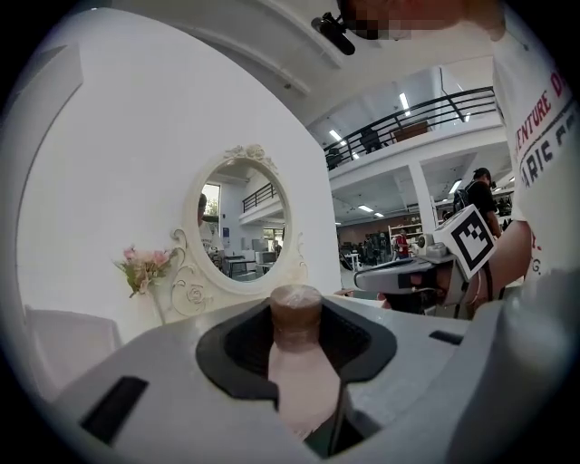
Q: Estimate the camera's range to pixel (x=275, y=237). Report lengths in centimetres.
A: ~73.6 centimetres
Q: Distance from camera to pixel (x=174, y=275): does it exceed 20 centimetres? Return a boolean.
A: True
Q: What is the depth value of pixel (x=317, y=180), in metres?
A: ~1.082 metres
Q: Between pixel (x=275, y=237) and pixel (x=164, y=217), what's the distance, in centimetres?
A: ~51.4 centimetres
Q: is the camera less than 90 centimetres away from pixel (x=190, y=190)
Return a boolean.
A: True
